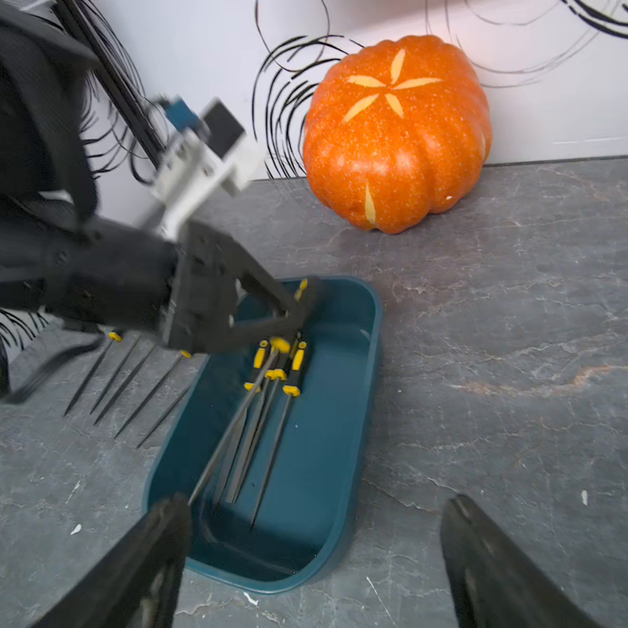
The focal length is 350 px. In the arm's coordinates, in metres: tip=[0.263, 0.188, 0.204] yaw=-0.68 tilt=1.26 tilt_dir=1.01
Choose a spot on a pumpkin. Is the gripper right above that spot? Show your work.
Pumpkin: pixel (399, 125)
Where the gripper would land: (420, 611)
Gap right in the picture ≈ 0.069 m (as if seen from straight overhead; perspective puts the point's pixel left of the landing spot)
Gap up in the picture ≈ 0.365 m
Picture right, in the arm's axes = (cos(yaw), sin(yaw)) = (cos(-0.68), sin(-0.68)) = (0.778, -0.629)
Picture up, in the arm's axes = (-sin(yaw), cos(yaw)) = (0.629, 0.778)
Move = gap right × picture right + gap up × picture up = 0.069 × (0.778, -0.629) + 0.365 × (0.629, 0.778) = (0.283, 0.241) m
Target = tip + move = (0.263, 0.188) + (0.283, 0.241) = (0.546, 0.429) m
Length of the move = √(0.283² + 0.241²) = 0.372 m
Lined up (within 0.02 m)? 0.372 ≥ 0.02, so no
